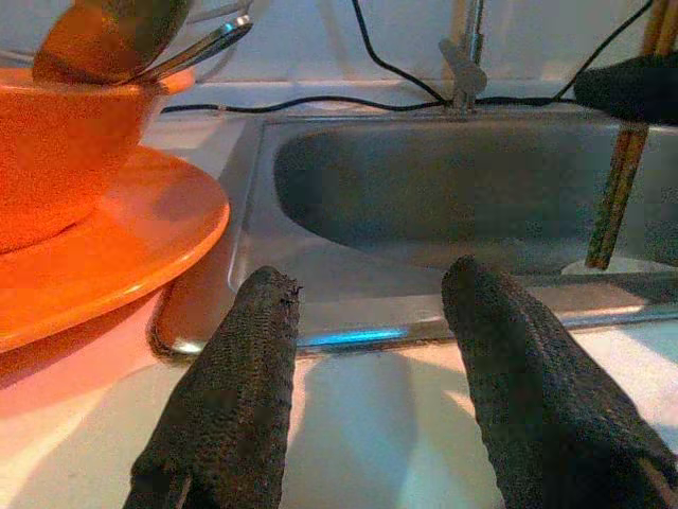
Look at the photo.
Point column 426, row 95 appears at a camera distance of 54.4 cm.
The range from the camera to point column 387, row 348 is 12.6 cm.
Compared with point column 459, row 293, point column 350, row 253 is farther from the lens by 7.9 cm.
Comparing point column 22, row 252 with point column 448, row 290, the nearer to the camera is point column 448, row 290.
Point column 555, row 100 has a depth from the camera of 57.0 cm.
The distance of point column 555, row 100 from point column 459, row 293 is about 57.5 cm.
